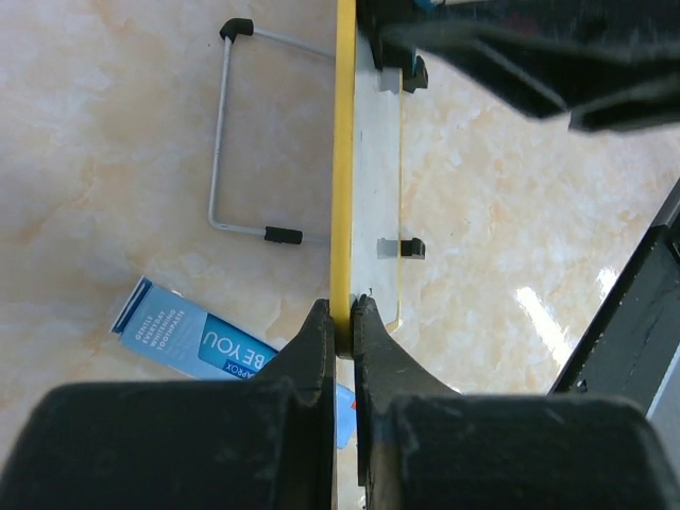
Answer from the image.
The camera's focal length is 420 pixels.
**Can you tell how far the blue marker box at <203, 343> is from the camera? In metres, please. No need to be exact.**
Approx. 0.25 metres

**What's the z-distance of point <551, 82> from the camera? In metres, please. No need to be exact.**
Approx. 0.15 metres

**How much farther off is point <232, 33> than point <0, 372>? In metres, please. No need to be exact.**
Approx. 0.07 metres

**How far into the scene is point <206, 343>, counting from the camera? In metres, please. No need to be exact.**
Approx. 0.25 metres

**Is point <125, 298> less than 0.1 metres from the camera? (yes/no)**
No

